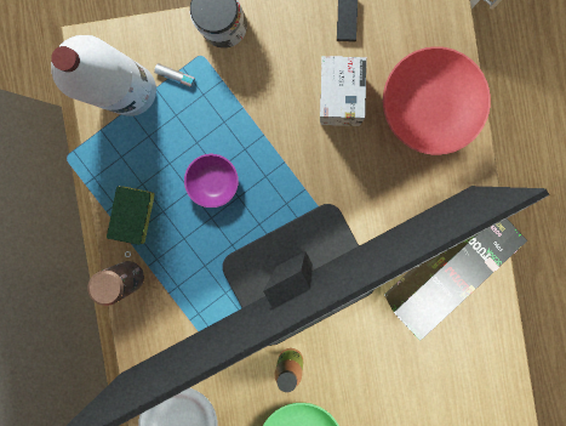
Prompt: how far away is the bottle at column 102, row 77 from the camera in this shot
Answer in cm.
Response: 97.4 centimeters

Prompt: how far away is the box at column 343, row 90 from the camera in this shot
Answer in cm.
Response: 105.4 centimeters

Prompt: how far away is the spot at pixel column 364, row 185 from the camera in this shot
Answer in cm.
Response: 121.5 centimeters

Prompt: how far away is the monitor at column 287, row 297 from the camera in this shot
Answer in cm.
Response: 94.6 centimeters

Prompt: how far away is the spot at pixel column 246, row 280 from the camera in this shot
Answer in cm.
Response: 122.0 centimeters

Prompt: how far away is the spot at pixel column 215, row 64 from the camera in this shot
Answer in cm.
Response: 122.0 centimeters

